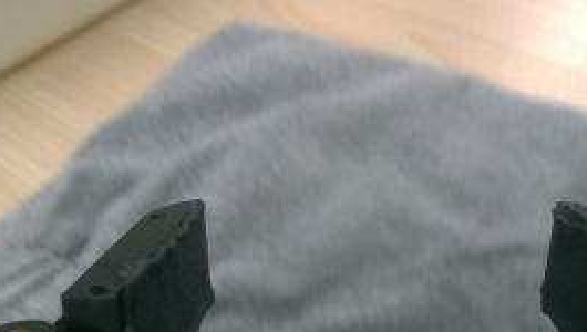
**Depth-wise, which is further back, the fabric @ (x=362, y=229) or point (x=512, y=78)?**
point (x=512, y=78)

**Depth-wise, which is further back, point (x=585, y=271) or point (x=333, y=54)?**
point (x=333, y=54)

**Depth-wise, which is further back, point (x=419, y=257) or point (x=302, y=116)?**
point (x=302, y=116)

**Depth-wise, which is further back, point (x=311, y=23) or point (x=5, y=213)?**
point (x=311, y=23)

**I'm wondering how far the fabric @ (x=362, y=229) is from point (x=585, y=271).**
8.8 cm

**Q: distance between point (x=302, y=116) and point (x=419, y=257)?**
7.3 cm

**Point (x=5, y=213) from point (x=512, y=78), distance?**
20.4 cm

